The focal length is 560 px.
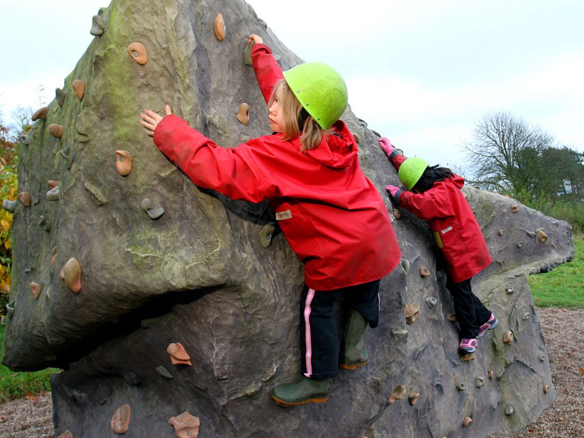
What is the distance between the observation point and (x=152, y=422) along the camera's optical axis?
3089 mm

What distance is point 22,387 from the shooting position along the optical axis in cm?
561

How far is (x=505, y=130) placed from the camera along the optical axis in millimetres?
23341

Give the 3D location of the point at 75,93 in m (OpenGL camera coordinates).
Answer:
(-1.07, 0.62, -2.77)

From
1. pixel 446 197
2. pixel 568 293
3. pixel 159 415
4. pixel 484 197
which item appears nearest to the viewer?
pixel 159 415

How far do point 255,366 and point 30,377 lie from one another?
4132 mm

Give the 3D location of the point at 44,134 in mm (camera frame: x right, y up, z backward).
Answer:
(-1516, 520, -3460)

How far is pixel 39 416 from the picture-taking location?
4941mm

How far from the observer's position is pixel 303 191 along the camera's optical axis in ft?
7.89

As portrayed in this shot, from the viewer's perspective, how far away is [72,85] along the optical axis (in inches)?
117

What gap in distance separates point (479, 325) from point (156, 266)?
2.87 metres

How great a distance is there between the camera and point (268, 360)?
2.73 m

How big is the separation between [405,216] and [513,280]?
1747mm

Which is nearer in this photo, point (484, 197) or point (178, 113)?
point (178, 113)

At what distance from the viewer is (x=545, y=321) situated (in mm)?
8338

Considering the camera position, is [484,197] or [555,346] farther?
[555,346]

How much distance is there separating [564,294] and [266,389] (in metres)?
9.38

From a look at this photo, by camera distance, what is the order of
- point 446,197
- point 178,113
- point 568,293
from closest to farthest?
point 178,113, point 446,197, point 568,293

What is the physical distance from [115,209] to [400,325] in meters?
1.76

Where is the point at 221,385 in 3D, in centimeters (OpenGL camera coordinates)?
(-34, -79, -267)

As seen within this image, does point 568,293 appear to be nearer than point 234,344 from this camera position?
No

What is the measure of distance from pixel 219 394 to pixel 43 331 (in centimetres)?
110

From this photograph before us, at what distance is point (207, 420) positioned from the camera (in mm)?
2875
